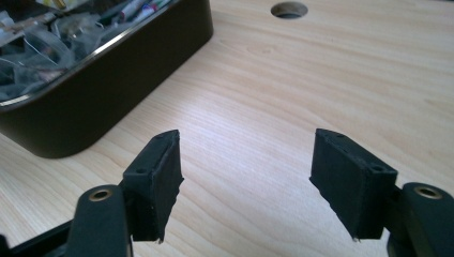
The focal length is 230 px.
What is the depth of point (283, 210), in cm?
16.0
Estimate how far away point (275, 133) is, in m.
0.199
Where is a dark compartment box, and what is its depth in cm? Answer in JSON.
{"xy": [56, 120], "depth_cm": 17.6}
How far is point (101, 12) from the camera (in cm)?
28.4
